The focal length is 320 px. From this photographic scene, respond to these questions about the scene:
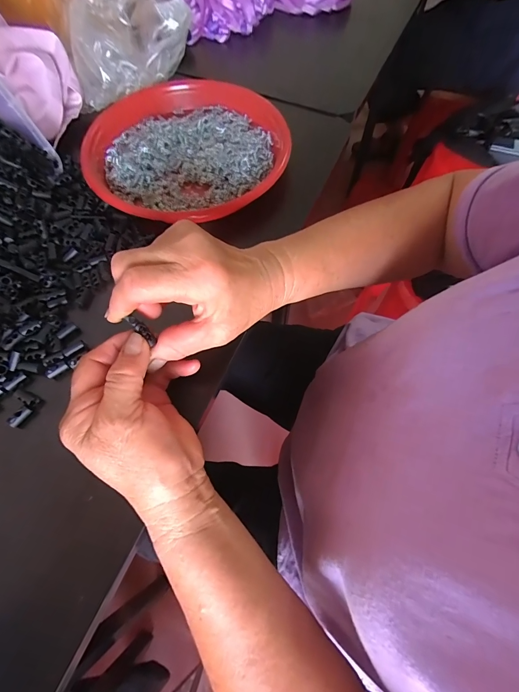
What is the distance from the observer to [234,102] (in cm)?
43.0

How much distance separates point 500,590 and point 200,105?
55.9 centimetres

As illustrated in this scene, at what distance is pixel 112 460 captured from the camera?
0.632ft

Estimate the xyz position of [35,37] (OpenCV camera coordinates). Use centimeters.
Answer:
(-26.5, -36.5, 37.8)

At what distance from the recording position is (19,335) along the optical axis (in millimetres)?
285

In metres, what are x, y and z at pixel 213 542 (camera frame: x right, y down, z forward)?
(-0.030, 0.131, 0.212)

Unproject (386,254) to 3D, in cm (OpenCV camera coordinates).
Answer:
(11.7, -8.4, 29.3)

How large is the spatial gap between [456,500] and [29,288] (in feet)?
1.282

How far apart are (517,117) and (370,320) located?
0.779 meters

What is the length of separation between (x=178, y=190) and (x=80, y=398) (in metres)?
0.269

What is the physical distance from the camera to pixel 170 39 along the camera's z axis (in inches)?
16.42

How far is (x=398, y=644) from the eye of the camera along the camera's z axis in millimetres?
158

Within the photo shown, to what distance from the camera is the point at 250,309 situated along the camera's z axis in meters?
0.235

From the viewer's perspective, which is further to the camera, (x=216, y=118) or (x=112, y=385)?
(x=216, y=118)

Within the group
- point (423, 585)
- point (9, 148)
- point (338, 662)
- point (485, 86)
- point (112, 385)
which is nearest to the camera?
point (423, 585)

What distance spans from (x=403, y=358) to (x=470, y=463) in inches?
3.31

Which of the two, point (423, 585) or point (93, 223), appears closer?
point (423, 585)

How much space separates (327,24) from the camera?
561 mm

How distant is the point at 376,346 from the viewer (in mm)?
284

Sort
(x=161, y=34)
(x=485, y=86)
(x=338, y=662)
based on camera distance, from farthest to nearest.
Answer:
1. (x=485, y=86)
2. (x=161, y=34)
3. (x=338, y=662)

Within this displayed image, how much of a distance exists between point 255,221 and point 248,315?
238mm

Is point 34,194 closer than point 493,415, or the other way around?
point 493,415

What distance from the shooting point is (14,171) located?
0.332 metres
